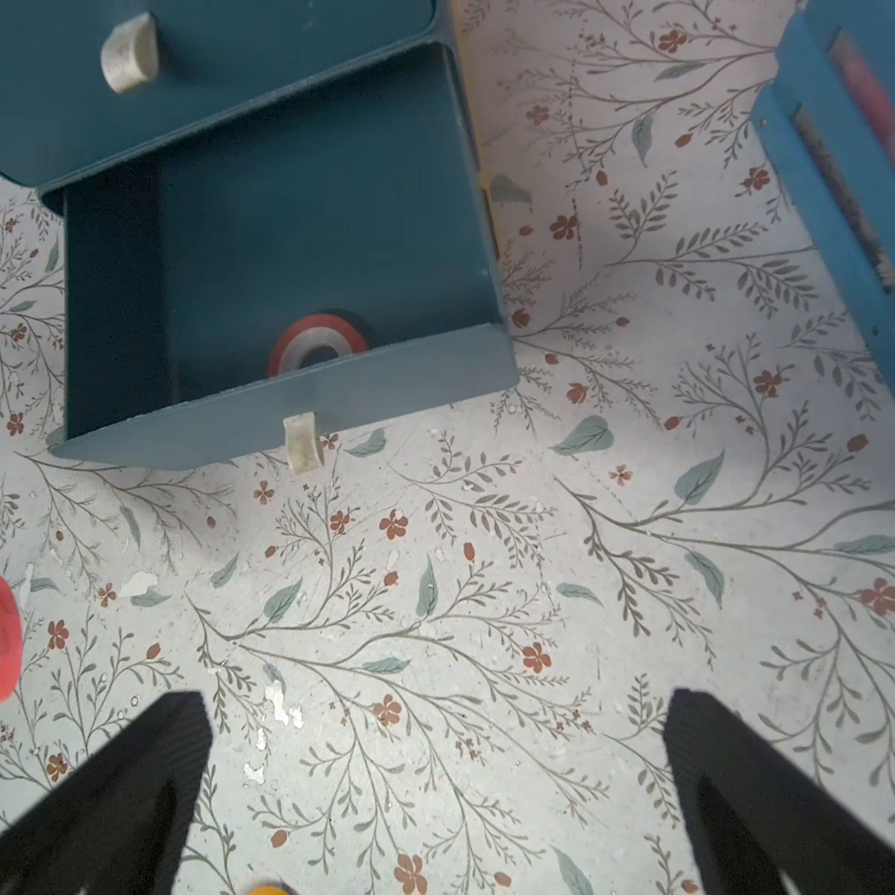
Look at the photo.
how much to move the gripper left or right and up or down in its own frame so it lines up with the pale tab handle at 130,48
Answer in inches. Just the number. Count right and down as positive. (-3.7, -4.7)
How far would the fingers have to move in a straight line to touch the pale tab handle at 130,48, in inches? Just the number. 7.7
